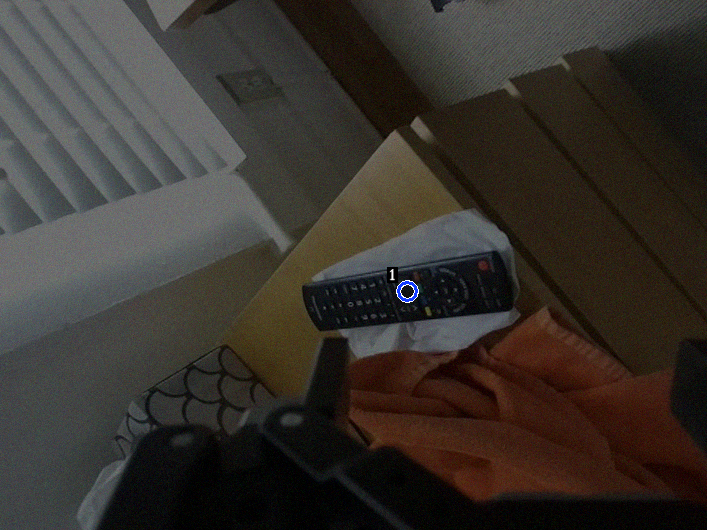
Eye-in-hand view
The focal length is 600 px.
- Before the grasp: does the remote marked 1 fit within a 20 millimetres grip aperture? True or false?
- false
